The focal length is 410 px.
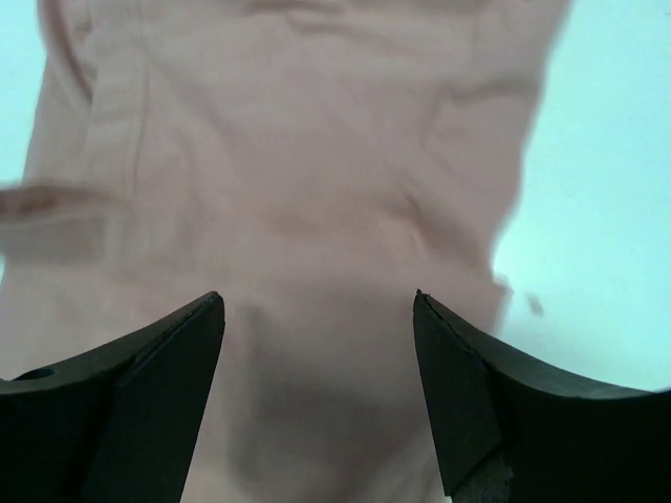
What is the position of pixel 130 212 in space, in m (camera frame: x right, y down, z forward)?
(-0.109, -0.024, 0.217)

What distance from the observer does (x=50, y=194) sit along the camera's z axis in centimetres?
22.3

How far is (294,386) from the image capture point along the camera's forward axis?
19.9 centimetres

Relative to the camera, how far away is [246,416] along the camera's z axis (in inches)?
7.86

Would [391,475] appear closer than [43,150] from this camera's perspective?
Yes

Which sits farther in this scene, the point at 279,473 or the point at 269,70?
the point at 269,70

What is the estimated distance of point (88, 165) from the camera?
223mm

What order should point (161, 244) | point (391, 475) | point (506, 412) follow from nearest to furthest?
point (506, 412) → point (391, 475) → point (161, 244)

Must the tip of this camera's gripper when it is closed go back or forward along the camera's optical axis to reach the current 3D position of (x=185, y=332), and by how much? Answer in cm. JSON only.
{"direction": "back", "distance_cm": 3.9}

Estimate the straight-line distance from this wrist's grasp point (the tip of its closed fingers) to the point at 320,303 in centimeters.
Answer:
5.2

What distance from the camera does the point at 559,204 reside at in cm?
19.3

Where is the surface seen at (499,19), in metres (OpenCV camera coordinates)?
(0.083, -0.121, 0.205)

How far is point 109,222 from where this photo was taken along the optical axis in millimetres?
218

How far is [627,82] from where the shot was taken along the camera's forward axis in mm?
195

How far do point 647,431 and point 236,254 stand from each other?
18.6 cm

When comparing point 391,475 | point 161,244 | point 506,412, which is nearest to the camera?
point 506,412

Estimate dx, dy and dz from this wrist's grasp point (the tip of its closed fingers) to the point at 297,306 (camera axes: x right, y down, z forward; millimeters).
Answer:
(-13, 7, 53)

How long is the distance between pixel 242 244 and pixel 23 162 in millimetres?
137

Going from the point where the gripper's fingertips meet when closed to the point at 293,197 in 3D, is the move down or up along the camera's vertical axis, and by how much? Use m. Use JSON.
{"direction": "up", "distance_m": 0.047}

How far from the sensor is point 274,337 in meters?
0.202

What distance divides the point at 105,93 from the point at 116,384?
0.207 m

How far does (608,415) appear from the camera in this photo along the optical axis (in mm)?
45

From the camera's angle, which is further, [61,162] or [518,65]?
[61,162]

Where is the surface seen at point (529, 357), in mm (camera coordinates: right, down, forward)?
(43, 22, 89)

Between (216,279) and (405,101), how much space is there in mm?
131

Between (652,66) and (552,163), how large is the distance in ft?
0.219
